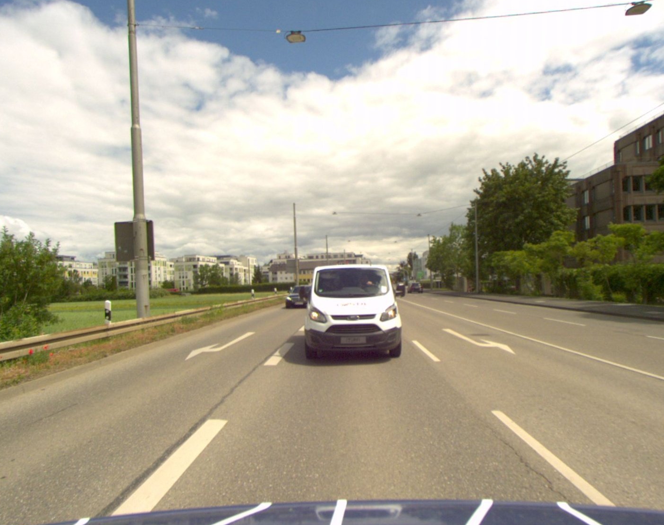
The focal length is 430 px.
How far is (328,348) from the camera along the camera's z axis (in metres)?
7.86

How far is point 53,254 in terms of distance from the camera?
8492 mm

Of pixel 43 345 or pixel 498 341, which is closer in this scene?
pixel 43 345

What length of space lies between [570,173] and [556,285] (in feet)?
59.1

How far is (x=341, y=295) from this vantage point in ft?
34.4

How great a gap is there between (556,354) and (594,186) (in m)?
47.7

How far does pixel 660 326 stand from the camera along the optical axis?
1457 cm

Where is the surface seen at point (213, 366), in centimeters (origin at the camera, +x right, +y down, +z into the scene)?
(-241, 217, 881)

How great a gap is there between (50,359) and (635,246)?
26059mm

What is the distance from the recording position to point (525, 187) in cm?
4223

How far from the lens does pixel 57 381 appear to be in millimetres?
7249

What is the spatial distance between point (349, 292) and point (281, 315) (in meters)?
11.9

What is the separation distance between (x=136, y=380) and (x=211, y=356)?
2423 mm

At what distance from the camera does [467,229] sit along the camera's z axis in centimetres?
5590

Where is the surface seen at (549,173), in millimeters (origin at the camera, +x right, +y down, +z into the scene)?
(22426, -8935, 43845)

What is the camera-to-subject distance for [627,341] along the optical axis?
441 inches

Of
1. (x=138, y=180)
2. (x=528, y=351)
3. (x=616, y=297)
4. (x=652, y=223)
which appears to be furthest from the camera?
(x=652, y=223)

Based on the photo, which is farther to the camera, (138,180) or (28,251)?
(138,180)

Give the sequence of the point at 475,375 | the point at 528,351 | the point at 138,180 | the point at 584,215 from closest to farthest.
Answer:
1. the point at 475,375
2. the point at 528,351
3. the point at 138,180
4. the point at 584,215

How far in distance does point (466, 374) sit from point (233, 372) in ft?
14.4

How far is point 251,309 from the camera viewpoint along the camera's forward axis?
23.0 m

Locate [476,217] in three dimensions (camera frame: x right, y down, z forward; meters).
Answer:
(18.43, -5.52, 54.27)

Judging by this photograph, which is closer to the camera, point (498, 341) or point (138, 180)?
point (498, 341)
